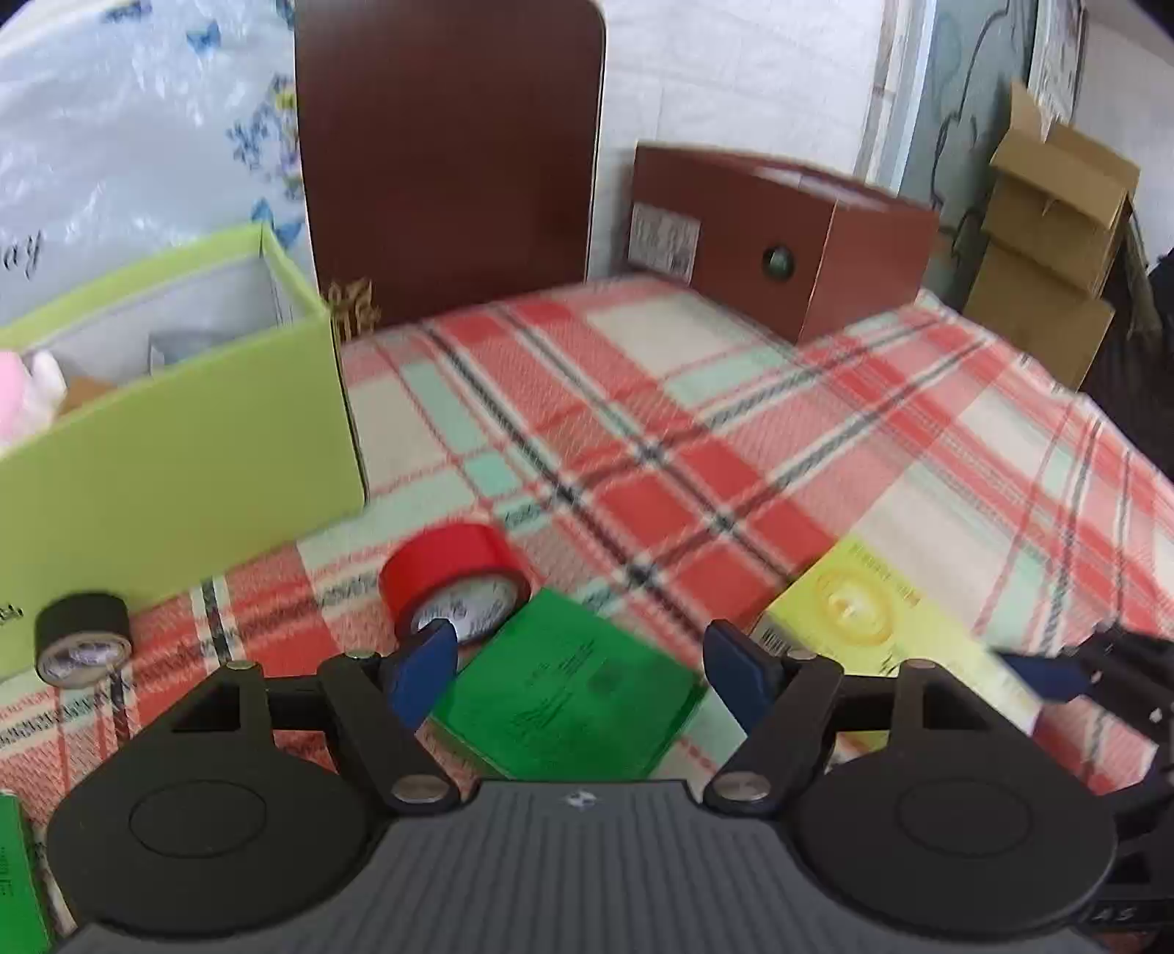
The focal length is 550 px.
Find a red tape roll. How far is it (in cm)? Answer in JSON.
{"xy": [462, 574], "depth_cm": 15.2}
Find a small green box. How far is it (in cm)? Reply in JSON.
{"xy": [564, 697], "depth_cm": 14.1}
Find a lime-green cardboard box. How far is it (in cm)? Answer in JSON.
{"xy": [213, 459], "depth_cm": 14.9}
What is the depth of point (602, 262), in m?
0.438
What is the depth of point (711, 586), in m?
0.206
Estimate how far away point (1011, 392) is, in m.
0.382
